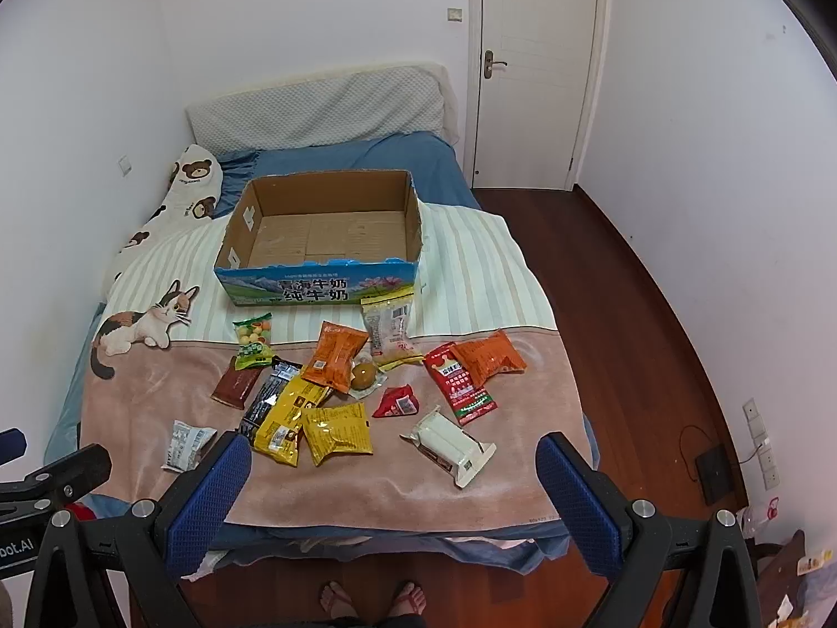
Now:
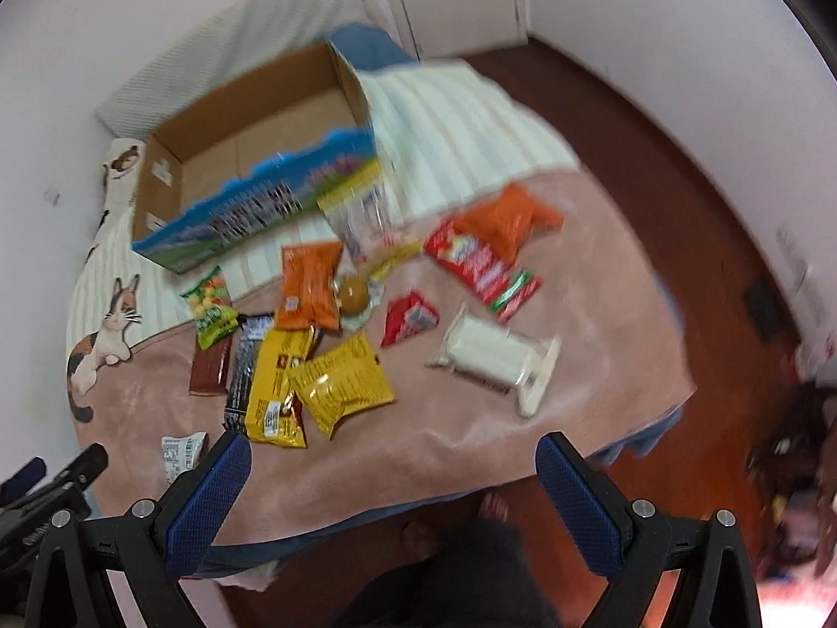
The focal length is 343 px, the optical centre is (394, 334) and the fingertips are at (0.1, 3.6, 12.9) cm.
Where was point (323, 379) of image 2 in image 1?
[324, 424]
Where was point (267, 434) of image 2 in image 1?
[270, 447]
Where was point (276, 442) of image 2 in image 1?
[274, 456]
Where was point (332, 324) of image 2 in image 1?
[343, 389]
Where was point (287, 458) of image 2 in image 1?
[278, 469]
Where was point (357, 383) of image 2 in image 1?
[350, 433]
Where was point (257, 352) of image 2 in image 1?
[282, 388]
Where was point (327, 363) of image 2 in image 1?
[332, 413]
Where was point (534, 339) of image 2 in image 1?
[479, 441]
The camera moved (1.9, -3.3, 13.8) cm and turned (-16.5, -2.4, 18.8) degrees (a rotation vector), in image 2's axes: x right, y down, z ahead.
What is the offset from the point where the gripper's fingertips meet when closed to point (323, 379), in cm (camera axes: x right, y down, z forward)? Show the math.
Same point in image 1: (324, 424)
Lens distortion: too large to triangulate
Depth ≈ 31.7 cm
Right of the camera ≈ -6.7 cm
Down from the camera ≈ 4.3 cm
Offset = (right, down, depth) - fingertips = (-6.7, 4.3, 31.7) - (0.1, 3.6, 12.9) = (-6.8, 0.7, 18.8) cm
Between the fingers? no
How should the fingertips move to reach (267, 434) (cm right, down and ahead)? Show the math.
Same point in image 1: (270, 447)
Lens distortion: too large to triangulate
Depth ≈ 31.7 cm
Right of the camera ≈ -12.8 cm
Down from the camera ≈ 10.1 cm
Offset = (right, down, depth) - fingertips = (-12.8, 10.1, 31.7) - (0.1, 3.6, 12.9) = (-12.9, 6.5, 18.8) cm
Between the fingers? no
